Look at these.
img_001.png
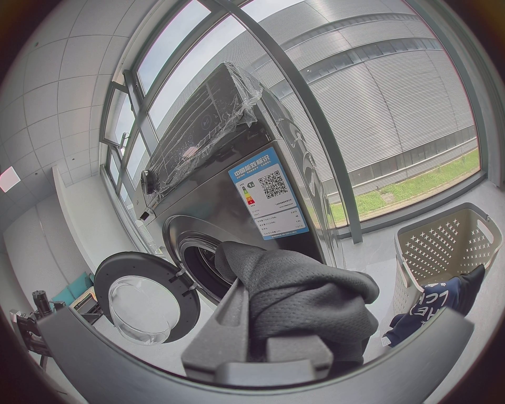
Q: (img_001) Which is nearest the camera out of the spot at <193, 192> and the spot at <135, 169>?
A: the spot at <193, 192>
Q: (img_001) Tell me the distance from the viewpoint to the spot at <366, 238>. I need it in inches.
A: 28.2 in
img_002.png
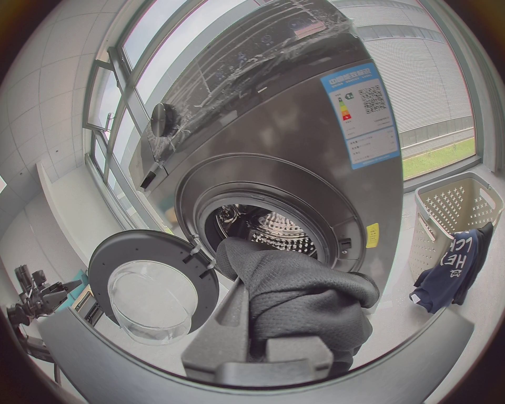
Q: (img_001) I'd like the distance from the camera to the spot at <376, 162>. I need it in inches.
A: 25.3 in
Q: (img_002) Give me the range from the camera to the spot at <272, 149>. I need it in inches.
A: 6.5 in
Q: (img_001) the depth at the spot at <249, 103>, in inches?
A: 4.7 in
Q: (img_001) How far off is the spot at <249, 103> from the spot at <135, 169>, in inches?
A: 105.2 in
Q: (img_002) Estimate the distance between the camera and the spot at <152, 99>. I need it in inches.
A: 38.0 in
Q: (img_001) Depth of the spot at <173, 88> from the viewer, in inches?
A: 39.0 in
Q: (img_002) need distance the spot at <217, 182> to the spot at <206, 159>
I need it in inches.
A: 1.8 in
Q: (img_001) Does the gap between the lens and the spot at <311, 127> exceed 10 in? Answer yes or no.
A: yes
